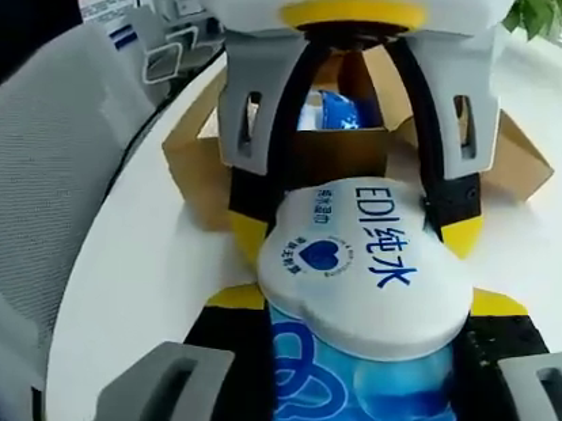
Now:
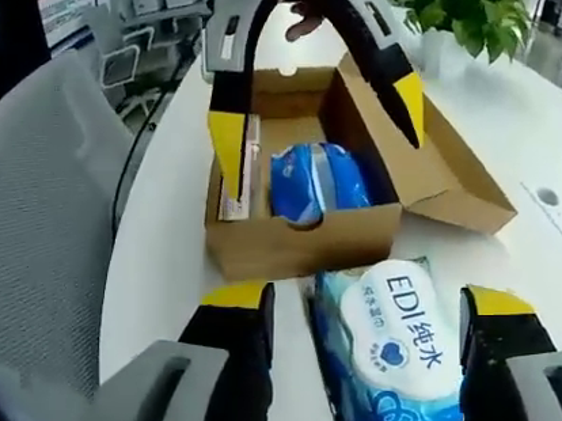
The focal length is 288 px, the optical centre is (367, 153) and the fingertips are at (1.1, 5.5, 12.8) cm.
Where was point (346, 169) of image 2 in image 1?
[341, 107]
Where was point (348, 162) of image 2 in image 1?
[345, 104]
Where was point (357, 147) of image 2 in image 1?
[361, 93]
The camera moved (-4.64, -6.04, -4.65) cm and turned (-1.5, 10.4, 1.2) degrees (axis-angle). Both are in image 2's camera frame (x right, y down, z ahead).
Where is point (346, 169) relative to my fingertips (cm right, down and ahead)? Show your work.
Match in image 1: (341, 107)
Lens distortion: small
With the camera's turn undone = (341, 107) rotated by (1.5, -10.4, -1.2) degrees = (285, 99)
Parallax in y = 99 - 169 = -70 px
Pixels from centre = 99 - 153 = -54 px
Depth = (focal length * move down - pixels from centre * move ahead) / parallax = (288 * (-6.04) - (-54) * (-4.65)) / (-70) = (-1739.52 - 251.1) / (-70) = -1990.62 / (-70) = 28.4 cm
Right of the camera = (x - centre x) * depth / focal length = (346 - 367) * 28.4 / 288 = -2.1 cm
Down from the camera = (y - centre y) * depth / focal length = (169 - 153) * 28.4 / 288 = 1.6 cm
From the fingertips = (right, down, depth) - fingertips = (-2.1, 1.6, 28.4) - (1.1, 5.5, 12.8) = (-3.2, -3.9, 15.6) cm
If I closed now, would that point be between the fingertips? no
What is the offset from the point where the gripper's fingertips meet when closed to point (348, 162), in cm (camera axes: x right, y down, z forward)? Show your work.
Match in image 1: (345, 104)
Lens distortion: small
With the camera's turn undone = (345, 104) rotated by (1.5, -10.4, -1.2) degrees = (290, 96)
Parallax in y = 96 - 162 = -66 px
Pixels from centre = 96 - 153 = -57 px
Depth = (focal length * move down - pixels from centre * move ahead) / parallax = (288 * (-6.04) - (-57) * (-4.65)) / (-66) = (-1739.52 - 265.05) / (-66) = -2004.57 / (-66) = 30.4 cm
Right of the camera = (x - centre x) * depth / focal length = (348 - 367) * 30.4 / 288 = -2.0 cm
Down from the camera = (y - centre y) * depth / focal length = (162 - 153) * 30.4 / 288 = 0.9 cm
From the fingertips = (right, down, depth) - fingertips = (-2.0, 0.9, 30.4) - (1.1, 5.5, 12.8) = (-3.1, -4.6, 17.6) cm
If I closed now, would that point be between the fingertips? no
